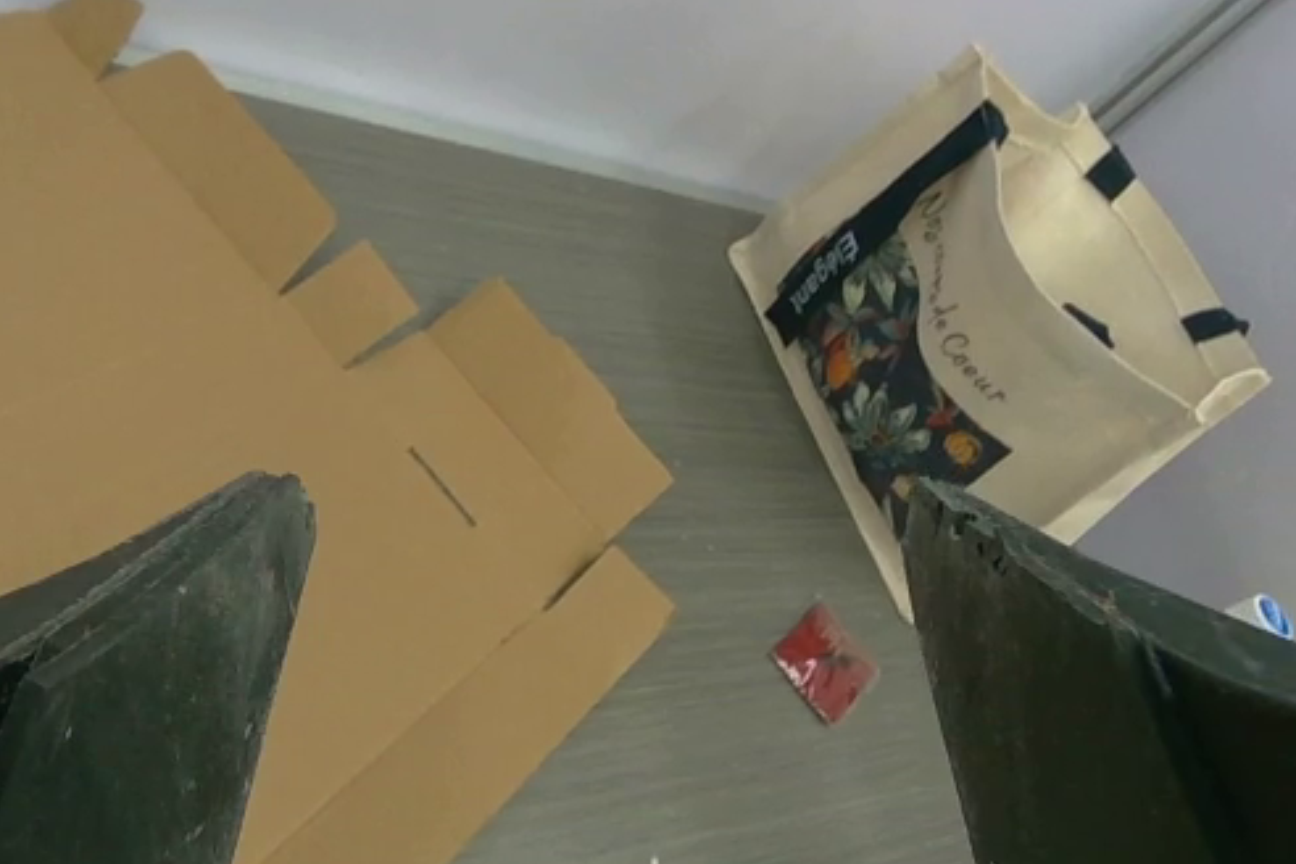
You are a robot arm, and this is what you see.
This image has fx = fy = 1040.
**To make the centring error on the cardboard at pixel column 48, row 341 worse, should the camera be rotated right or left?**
right

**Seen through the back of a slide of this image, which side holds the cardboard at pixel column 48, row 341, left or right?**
right

